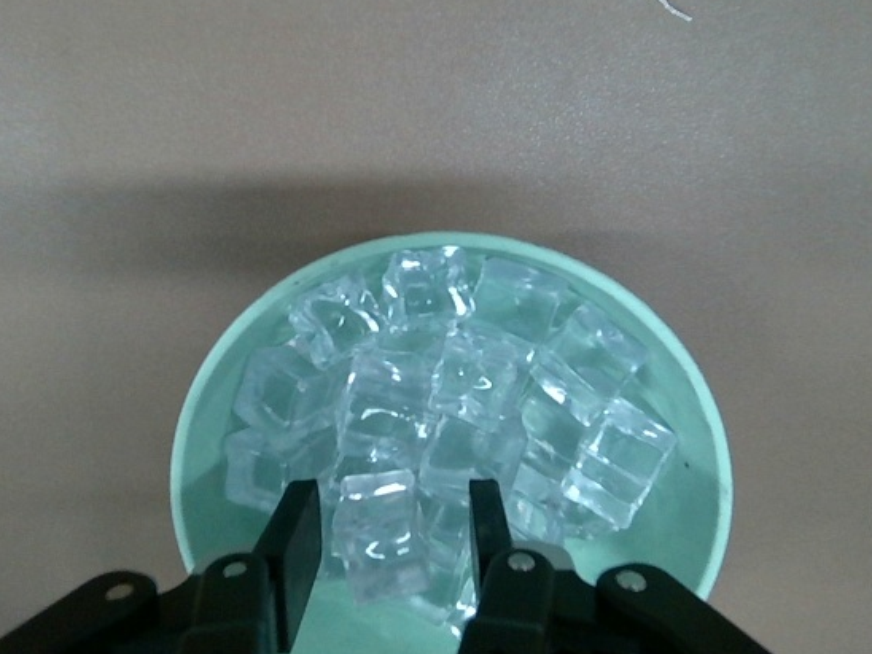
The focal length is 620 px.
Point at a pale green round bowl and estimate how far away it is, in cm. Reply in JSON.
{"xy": [678, 532], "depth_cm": 15.5}
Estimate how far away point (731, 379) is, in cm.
19.3
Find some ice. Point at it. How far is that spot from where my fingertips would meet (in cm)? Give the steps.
Where the fingertips would meet: at (392, 513), depth: about 16.4 cm
Ice: at (626, 449), depth: about 16.1 cm
Ahead = object depth - fingertip depth = 16.1 - 16.4 = -0.3 cm
Right of the fingertips: about 6.1 cm
Down from the fingertips: about -1.8 cm
Total distance = sqrt(ahead^2 + right^2 + down^2) = sqrt((-0.3)^2 + 6.1^2 + (-1.8)^2) = 6.4 cm
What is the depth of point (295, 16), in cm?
17.7
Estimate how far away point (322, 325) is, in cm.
15.3
